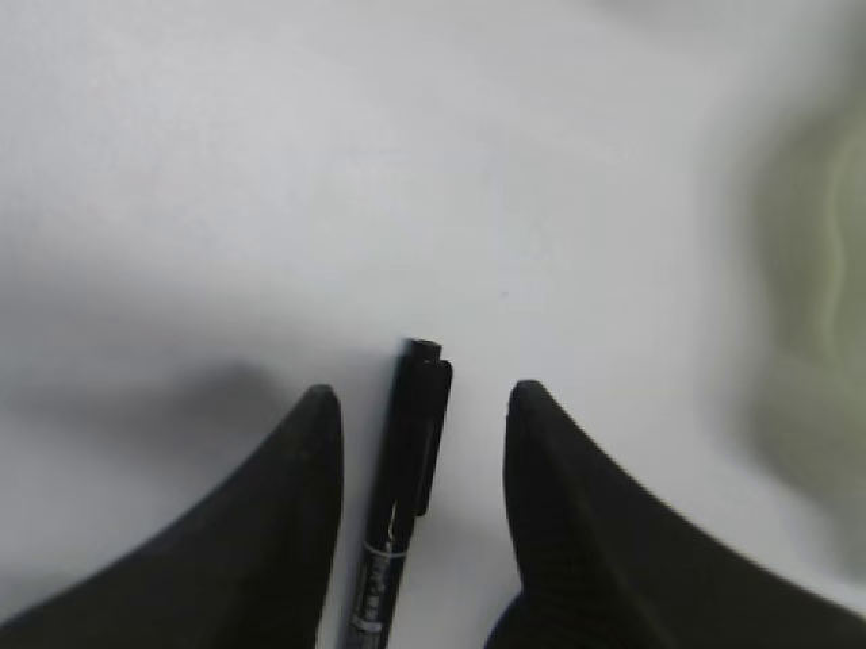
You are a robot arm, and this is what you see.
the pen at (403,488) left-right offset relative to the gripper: left by 0.6 cm
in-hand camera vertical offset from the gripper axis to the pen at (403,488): down by 3.0 cm
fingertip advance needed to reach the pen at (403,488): 2.2 cm
